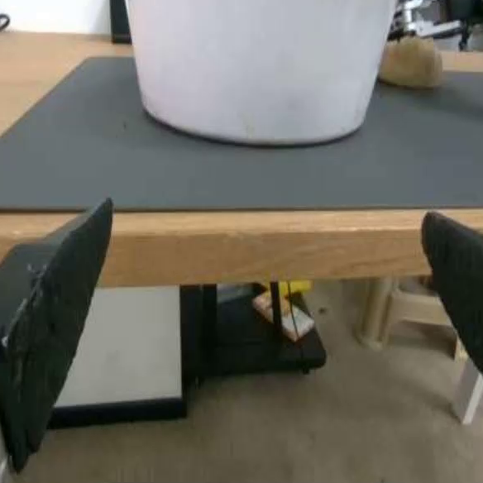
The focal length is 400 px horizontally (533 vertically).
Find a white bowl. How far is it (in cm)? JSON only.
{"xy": [258, 36], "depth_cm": 25.5}
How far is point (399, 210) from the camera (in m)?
0.24
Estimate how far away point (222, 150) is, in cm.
29.0
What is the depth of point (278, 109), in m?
0.28
